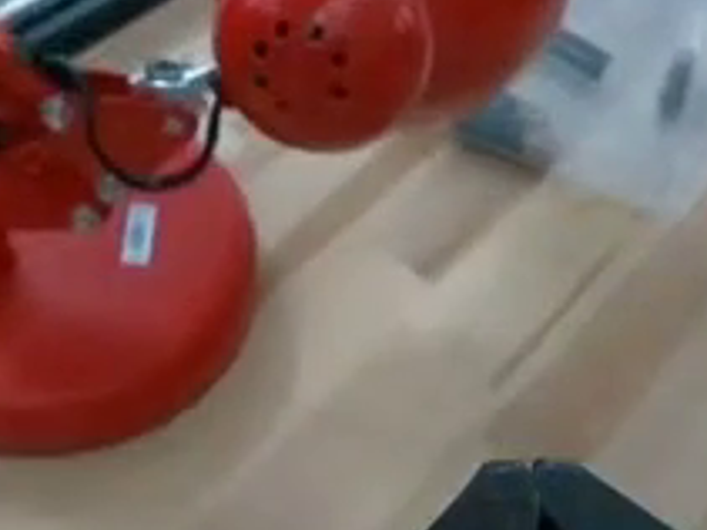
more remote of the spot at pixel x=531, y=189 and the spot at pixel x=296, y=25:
the spot at pixel x=531, y=189
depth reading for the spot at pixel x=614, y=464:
394 millimetres
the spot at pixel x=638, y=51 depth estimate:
406 millimetres
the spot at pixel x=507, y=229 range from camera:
457 millimetres
